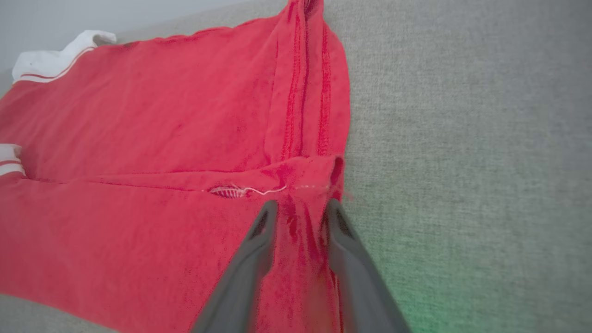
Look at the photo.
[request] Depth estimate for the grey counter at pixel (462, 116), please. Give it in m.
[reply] About 0.124 m.
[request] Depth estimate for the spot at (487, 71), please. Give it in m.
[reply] About 0.133 m.
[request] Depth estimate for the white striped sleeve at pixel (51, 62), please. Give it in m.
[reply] About 0.265 m.
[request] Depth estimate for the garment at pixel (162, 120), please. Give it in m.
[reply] About 0.170 m.
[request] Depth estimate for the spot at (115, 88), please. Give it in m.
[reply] About 0.203 m.
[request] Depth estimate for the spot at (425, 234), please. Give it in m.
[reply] About 0.105 m.
